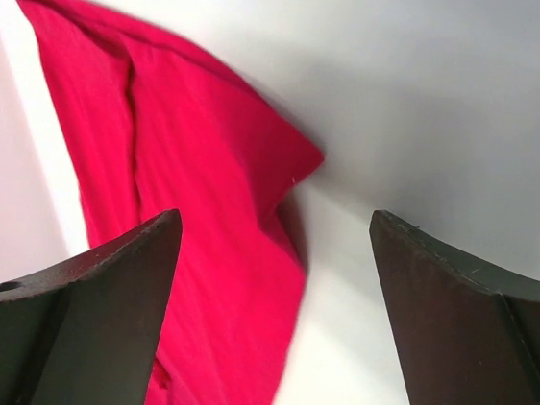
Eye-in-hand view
Q: fingertips to the red cloth near (165, 131), forward component along the tool axis only?
a) 9.5 centimeters
b) 5.6 centimeters
A: a
Q: how far sideways is the red cloth near (165, 131) from the tool tip
a) right 7.1 centimeters
b) left 7.1 centimeters
A: b
